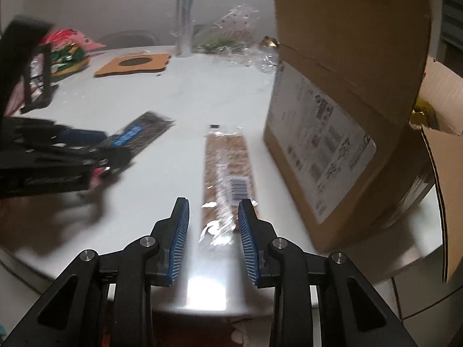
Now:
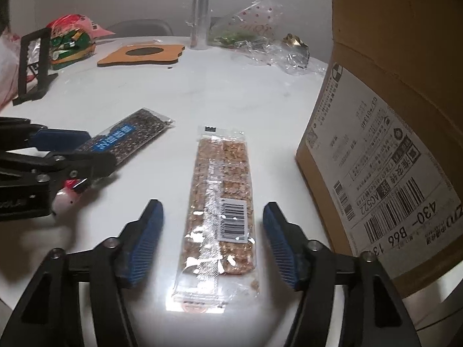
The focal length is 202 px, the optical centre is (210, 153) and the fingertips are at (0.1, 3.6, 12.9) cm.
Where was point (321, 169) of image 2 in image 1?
[278, 138]
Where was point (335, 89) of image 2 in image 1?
[280, 78]
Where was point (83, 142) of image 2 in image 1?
[102, 140]
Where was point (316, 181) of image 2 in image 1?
[276, 148]
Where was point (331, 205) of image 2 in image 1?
[287, 164]
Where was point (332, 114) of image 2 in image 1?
[281, 96]
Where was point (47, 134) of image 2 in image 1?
[73, 132]
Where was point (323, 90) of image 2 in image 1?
[275, 80]
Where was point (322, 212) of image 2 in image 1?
[283, 172]
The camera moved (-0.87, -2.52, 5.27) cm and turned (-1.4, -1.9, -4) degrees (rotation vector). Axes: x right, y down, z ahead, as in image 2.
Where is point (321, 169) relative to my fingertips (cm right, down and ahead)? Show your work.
Same point in image 1: (278, 138)
Lens distortion: too large to triangulate
Depth ≈ 13.4 cm
Right of the camera ≈ 8.4 cm
Down from the camera ≈ 1.2 cm
From the fingertips = (right, down, depth) - fingertips = (8.4, 1.2, 13.4) - (0.1, 3.6, 12.9) = (8.3, -2.4, 0.5) cm
Would the fingertips close on that exact spot? no
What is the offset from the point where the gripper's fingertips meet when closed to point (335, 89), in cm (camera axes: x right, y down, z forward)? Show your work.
Same point in image 1: (280, 78)
Lens distortion: too large to triangulate
Depth ≈ 11.4 cm
Right of the camera ≈ 8.6 cm
Down from the camera ≈ -4.4 cm
From the fingertips = (right, down, depth) - fingertips = (8.6, -4.4, 11.4) - (0.1, 3.6, 12.9) = (8.5, -8.0, -1.5) cm
Would the fingertips close on that exact spot? no
